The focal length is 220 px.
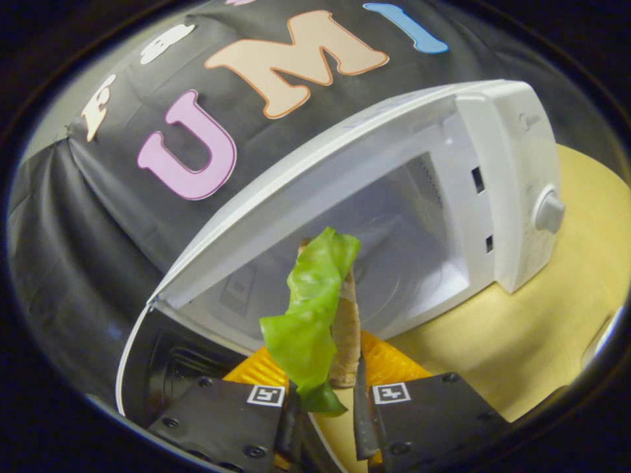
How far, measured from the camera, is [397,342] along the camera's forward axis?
8.92 inches

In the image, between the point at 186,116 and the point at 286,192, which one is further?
the point at 186,116

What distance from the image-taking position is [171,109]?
34.3cm

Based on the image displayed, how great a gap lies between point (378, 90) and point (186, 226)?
64.6 centimetres

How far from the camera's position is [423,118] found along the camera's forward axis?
0.087 metres

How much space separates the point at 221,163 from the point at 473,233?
51.8 cm

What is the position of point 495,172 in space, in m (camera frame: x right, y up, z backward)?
(0.124, 0.052, -0.099)

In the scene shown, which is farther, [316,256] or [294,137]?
[294,137]

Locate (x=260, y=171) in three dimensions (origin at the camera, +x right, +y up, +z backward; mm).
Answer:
(-132, 176, -471)

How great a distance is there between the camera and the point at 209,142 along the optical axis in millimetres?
416

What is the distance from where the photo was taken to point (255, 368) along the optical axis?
86 mm

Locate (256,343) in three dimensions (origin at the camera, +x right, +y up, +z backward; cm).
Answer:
(-7.6, -15.3, -22.7)

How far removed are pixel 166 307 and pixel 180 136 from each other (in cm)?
47.7

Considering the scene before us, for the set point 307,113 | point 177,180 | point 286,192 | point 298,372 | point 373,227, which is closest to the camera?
point 298,372

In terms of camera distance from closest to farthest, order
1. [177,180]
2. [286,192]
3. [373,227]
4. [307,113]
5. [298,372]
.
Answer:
[298,372]
[286,192]
[373,227]
[307,113]
[177,180]

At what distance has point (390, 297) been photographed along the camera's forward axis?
0.238 meters

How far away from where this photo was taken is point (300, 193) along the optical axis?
112 mm

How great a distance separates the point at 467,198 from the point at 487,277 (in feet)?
0.442

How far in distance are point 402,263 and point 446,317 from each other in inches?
4.13

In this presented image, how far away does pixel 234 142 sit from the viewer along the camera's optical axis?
0.424 m

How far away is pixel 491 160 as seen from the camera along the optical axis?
0.094 m

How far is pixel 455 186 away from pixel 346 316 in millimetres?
122

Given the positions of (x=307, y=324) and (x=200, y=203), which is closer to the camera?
(x=307, y=324)
